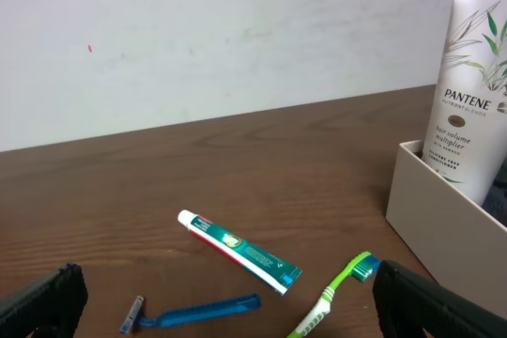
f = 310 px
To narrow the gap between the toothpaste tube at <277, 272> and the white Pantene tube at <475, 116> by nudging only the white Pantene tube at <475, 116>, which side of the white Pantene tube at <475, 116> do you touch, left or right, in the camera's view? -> right
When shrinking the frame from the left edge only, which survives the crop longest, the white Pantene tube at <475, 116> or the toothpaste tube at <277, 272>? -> the white Pantene tube
